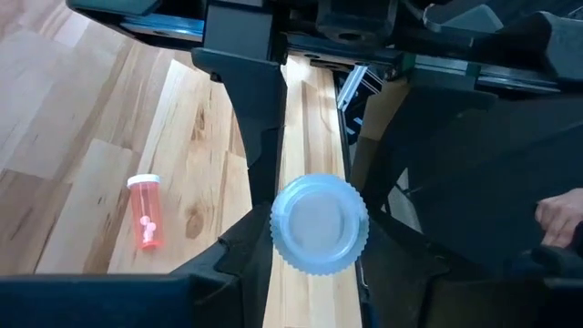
Q: If the goal is to get the pink-red bottle located at 142,182 farther from the photo's vertical midline, should I tap its right or left side?
A: right
Q: If this photo were flipped top to bottom, which half would the pink-red bottle located at 142,182 appear in, left or right?
A: left
